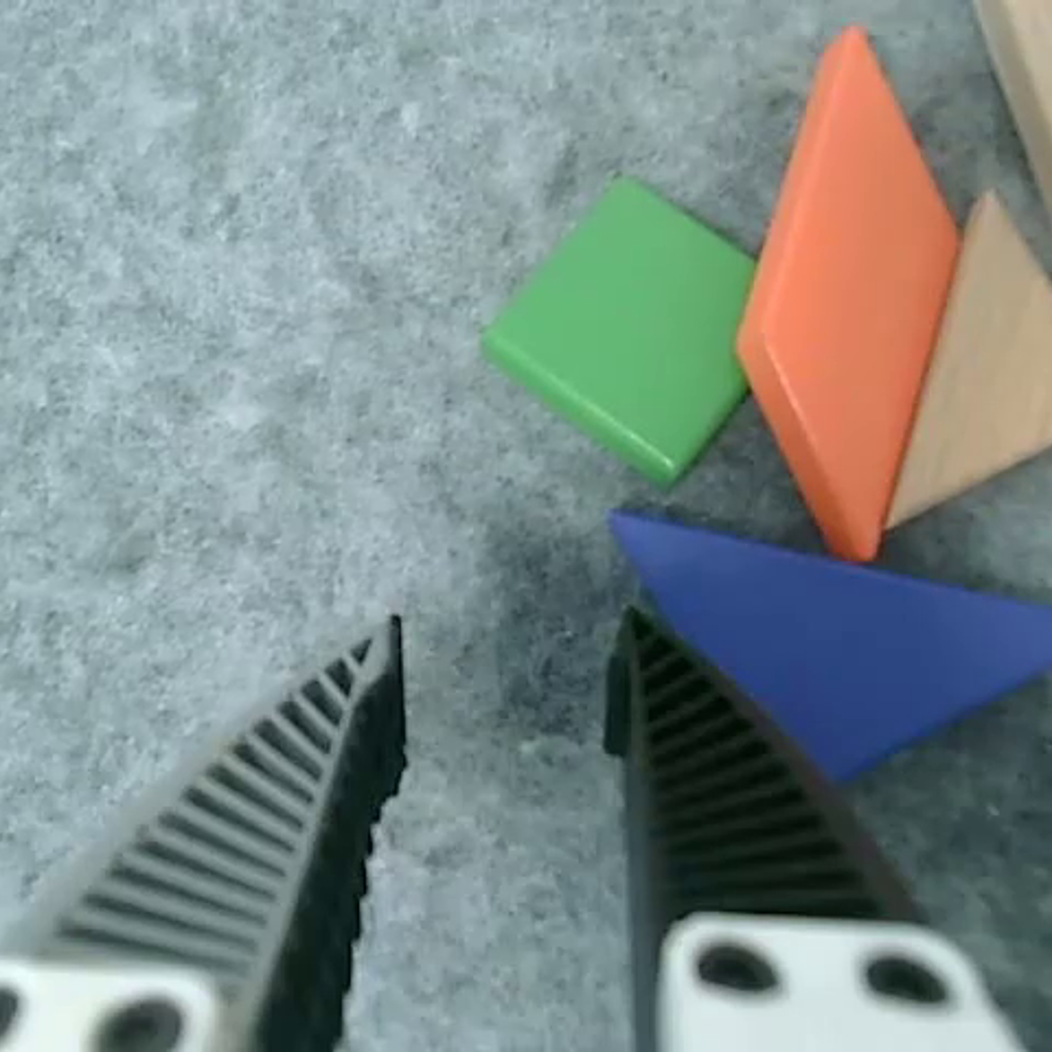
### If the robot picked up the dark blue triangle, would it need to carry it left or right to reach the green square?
Left.

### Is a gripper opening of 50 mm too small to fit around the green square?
No.

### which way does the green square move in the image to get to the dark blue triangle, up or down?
Down.

